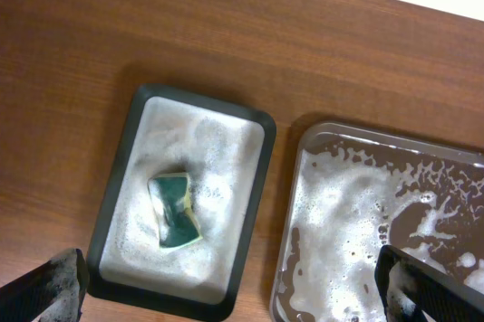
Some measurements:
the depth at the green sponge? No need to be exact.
367mm
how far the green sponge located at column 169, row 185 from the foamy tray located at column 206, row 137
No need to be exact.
87mm
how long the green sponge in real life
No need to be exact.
92mm
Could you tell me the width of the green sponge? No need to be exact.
45mm
